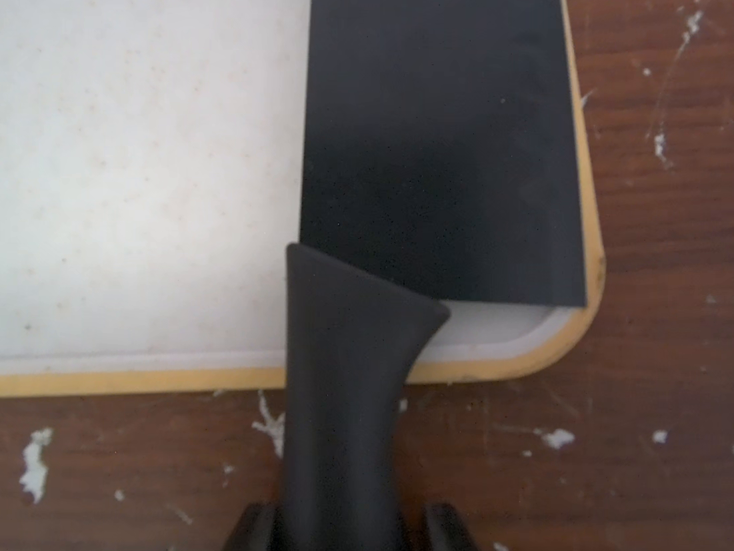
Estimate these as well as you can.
distance from camera to the spot at 162,516?
3.9 inches or so.
Please tell me the depth of the spot at 509,98 as seen from the camera.
The camera is 4.5 inches from the spot at 509,98.
distance from camera to the spot at 290,183?
Approximately 4.5 inches.
What is the Euclidean distance between the spot at 509,98 and the spot at 483,275?
~1.7 inches
how far away is the spot at 95,338 from the camera in this shot
The spot at 95,338 sits about 4.1 inches away.
Can you tell how far the spot at 213,429 is from the camera?
Around 4.1 inches.
Determine whether the spot at 16,200 is located at a distance greater than 1.8 inches from the camera. Write 1 for yes and 0 for no.
1
Give the depth of the spot at 483,275 relative to the camera.
4.2 inches, roughly.
